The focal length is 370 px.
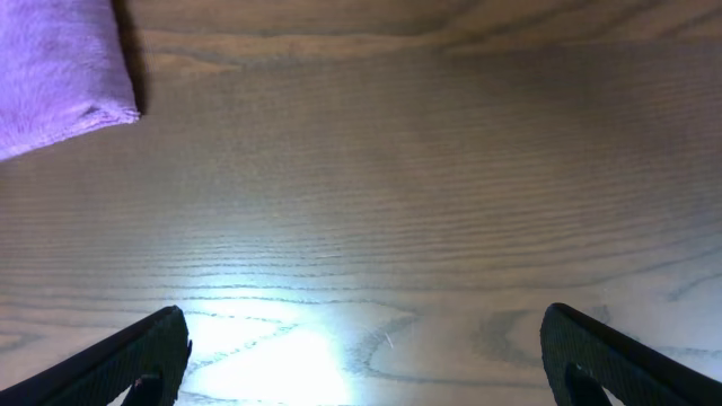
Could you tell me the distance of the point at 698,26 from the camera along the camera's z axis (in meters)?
0.240

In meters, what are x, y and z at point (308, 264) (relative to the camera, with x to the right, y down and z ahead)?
(-0.035, 0.045, 0.259)

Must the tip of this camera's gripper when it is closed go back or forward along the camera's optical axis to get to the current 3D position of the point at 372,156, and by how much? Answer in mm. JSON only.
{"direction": "forward", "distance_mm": 157}

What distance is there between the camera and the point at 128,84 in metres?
0.247

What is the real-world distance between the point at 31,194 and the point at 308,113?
208 mm

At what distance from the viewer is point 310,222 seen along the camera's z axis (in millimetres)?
257

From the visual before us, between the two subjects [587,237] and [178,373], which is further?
[587,237]

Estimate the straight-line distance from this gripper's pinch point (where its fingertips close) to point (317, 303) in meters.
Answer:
0.173

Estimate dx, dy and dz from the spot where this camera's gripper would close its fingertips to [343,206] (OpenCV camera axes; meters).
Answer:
(-0.010, -0.031, 0.161)

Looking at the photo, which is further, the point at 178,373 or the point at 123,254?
the point at 123,254

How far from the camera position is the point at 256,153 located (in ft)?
0.832

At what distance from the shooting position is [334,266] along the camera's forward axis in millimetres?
259

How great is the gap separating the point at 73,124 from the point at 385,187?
8.44 inches

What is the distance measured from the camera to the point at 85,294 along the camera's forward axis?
0.868 ft

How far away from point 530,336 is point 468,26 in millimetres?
220

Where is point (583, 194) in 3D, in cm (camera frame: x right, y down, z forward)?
(15.6, -0.5, 25.1)

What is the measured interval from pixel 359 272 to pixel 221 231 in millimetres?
101

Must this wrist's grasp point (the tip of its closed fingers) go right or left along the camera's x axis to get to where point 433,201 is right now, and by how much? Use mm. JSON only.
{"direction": "right", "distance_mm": 53}

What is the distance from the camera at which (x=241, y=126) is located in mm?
252

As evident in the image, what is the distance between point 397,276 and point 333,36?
0.560 ft

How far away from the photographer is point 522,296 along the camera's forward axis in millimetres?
258

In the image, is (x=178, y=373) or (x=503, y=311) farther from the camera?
(x=503, y=311)

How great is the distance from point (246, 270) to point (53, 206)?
14.6 cm

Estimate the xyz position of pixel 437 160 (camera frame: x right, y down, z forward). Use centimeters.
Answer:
(5.5, -2.8, 25.1)

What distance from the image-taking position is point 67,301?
0.870 ft
